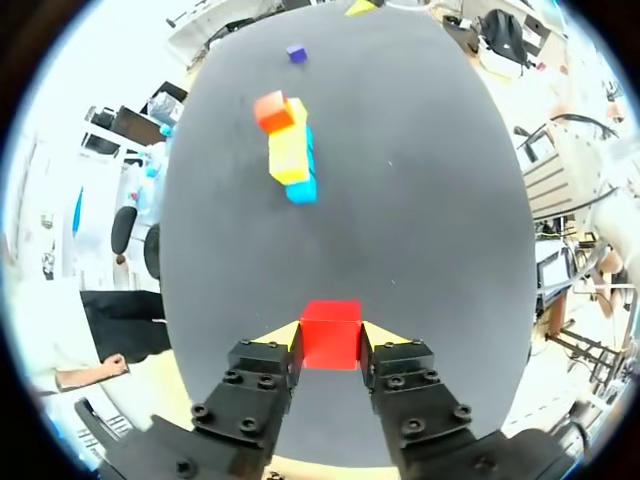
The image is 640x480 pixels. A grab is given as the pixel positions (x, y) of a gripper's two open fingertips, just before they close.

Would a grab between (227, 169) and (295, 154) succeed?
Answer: No

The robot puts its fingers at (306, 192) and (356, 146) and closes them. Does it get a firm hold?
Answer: No

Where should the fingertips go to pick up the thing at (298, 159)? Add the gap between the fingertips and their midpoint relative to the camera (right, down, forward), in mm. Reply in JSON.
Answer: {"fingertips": [[260, 141], [307, 127]], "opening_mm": 53, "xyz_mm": [-48, -113, 191]}

